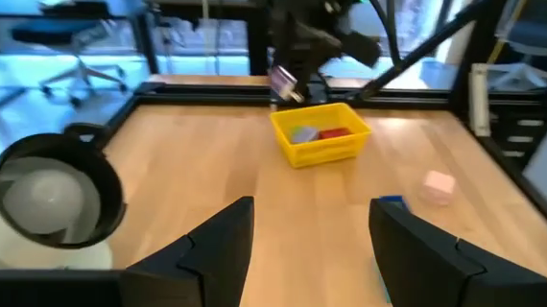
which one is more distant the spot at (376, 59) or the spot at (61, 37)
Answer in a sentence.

It's the spot at (61, 37).

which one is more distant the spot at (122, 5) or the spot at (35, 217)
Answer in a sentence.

It's the spot at (122, 5).

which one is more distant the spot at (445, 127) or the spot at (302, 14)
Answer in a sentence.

It's the spot at (445, 127).

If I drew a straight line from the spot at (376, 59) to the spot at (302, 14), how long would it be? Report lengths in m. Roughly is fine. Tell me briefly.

Around 0.10 metres.

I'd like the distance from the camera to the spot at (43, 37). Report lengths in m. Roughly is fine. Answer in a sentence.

I'd say 2.33 metres.

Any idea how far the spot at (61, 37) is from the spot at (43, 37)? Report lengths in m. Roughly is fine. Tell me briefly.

Around 0.13 metres.

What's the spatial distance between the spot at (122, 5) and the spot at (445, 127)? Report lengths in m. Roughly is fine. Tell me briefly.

Just about 1.94 metres.

